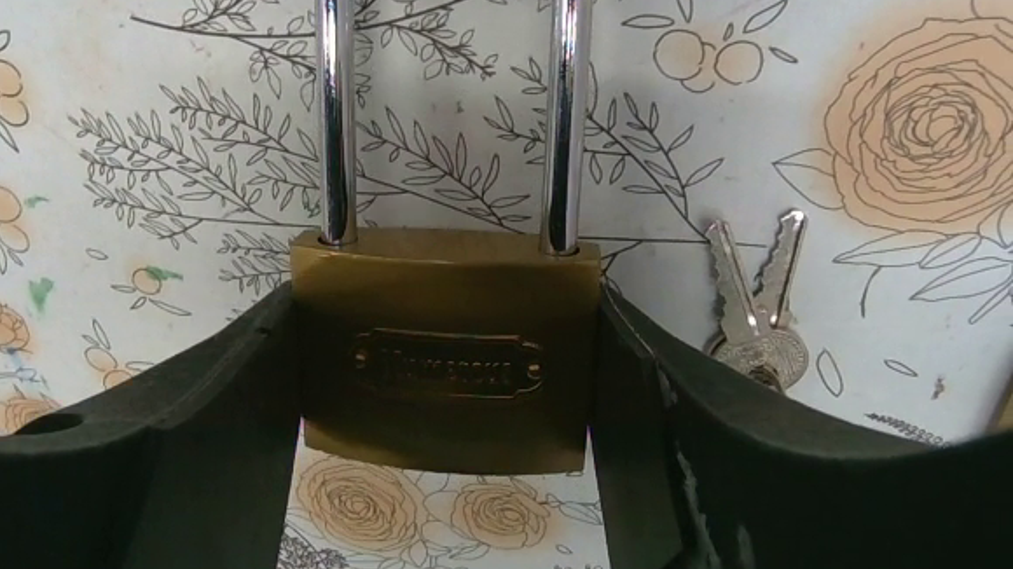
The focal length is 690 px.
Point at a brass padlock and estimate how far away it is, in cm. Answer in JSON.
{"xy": [447, 339], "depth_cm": 12.9}
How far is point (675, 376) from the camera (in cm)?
9.3
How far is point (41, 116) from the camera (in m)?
0.161
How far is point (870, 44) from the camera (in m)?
0.117
